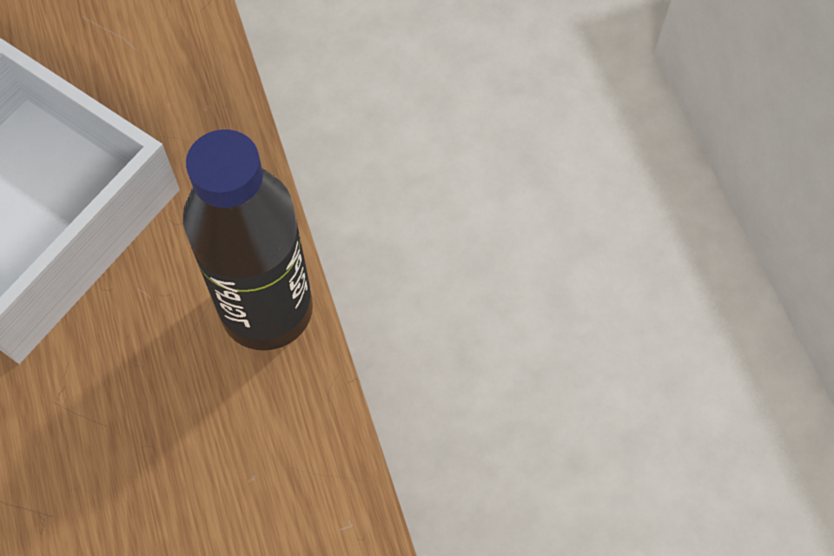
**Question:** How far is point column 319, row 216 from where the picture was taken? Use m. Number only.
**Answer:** 1.605

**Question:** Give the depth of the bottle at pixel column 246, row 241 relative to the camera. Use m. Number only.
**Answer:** 0.476

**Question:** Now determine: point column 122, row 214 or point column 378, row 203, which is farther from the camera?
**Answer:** point column 378, row 203

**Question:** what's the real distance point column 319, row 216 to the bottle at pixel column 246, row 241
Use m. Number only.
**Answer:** 1.133

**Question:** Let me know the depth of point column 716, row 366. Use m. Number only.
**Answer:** 1.510

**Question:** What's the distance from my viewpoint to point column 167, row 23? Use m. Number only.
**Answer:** 0.667

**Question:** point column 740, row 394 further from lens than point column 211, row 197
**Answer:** yes

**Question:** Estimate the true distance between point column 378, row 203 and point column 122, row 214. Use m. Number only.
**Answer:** 1.042

